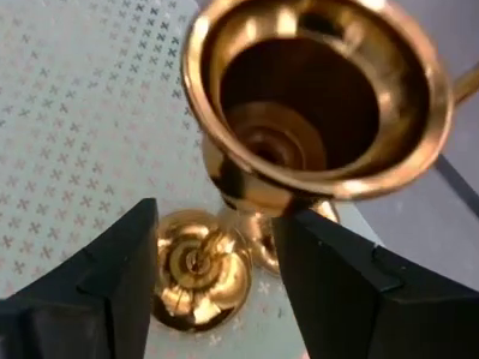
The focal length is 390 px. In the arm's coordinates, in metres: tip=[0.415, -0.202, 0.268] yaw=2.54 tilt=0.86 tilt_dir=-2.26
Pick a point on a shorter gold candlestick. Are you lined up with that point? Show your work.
Shorter gold candlestick: pixel (198, 280)
Where the gripper would land if lowered straight down: (225, 222)
Gap right in the picture ≈ 0.007 m (as if seen from straight overhead; perspective puts the point's pixel left of the landing spot)
Gap up in the picture ≈ 0.006 m (as if seen from straight overhead; perspective puts the point's pixel below the landing spot)
Picture right, in the arm's axes = (cos(yaw), sin(yaw)) = (cos(2.54), sin(2.54)) = (-0.824, 0.566)
Picture up, in the arm's axes = (-sin(yaw), cos(yaw)) = (-0.566, -0.824)
Move = gap right · picture right + gap up · picture up = 0.007 · (-0.824, 0.566) + 0.006 · (-0.566, -0.824) = (-0.009, -0.001) m
Goal = tip + move = (0.415, -0.202) + (-0.009, -0.001) = (0.406, -0.203) m
Distance to move = √((-0.009)² + (-0.001)²) = 0.009 m
Lined up (within 0.02 m)? 0.009 < 0.02, so yes
